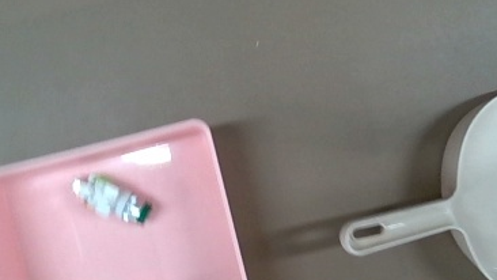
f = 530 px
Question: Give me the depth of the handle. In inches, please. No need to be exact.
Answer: about 21 inches

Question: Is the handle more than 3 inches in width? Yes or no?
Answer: no

